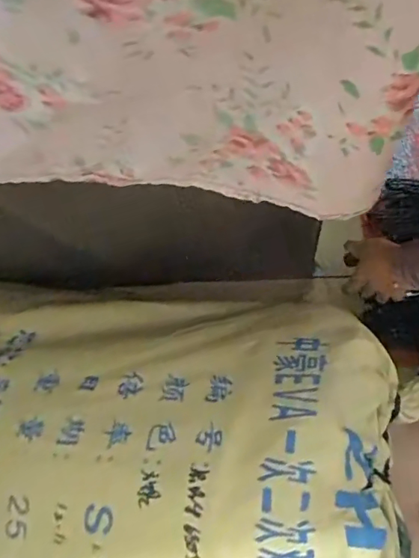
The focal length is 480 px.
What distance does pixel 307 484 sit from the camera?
0.502 metres

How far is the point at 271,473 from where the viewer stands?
51.4 cm

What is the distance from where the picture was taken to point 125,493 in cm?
58.1

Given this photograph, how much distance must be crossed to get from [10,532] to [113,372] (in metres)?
0.192

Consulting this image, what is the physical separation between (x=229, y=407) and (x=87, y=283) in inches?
14.57

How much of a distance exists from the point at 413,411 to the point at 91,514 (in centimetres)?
38.7

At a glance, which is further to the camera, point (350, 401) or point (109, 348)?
point (109, 348)

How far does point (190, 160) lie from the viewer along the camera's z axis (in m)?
0.228

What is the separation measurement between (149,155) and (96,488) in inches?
18.41

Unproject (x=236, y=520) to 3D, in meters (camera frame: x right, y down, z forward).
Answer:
(0.037, 0.231, 0.521)

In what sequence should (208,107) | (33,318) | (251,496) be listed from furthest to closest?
(33,318) > (251,496) > (208,107)

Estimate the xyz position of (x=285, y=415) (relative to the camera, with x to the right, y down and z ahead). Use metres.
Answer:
(0.088, 0.139, 0.534)

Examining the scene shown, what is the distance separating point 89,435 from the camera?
0.618m

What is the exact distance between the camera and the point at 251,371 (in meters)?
0.580

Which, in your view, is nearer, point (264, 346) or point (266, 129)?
point (266, 129)

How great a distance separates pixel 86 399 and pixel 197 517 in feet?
0.633

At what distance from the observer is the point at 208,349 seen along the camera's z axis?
615mm

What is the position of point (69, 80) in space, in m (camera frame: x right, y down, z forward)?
(-0.046, -0.070, 0.170)

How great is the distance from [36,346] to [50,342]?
1.7 cm

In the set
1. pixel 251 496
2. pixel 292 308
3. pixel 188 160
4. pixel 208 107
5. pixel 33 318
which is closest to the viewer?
pixel 208 107

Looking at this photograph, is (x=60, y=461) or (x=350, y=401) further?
(x=60, y=461)

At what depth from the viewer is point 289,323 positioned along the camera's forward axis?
0.622m

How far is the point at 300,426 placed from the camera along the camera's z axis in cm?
52.2
